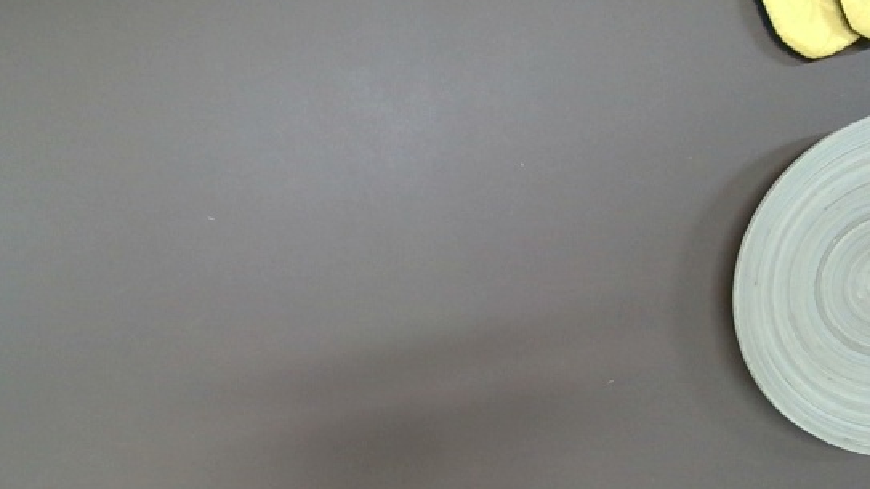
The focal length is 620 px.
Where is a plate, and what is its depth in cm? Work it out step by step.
Position in the image: (817, 262)
Edges: (815, 146), (815, 435)
Span in pixels = 435 - 146 = 289 px
True span ≈ 25.4 cm
Depth = focal length · true span / span in pixels = 620 · 25.4 / 289 = 54.5 cm
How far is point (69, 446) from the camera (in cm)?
59.0
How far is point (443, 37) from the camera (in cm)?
53.2
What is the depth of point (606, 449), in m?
0.575
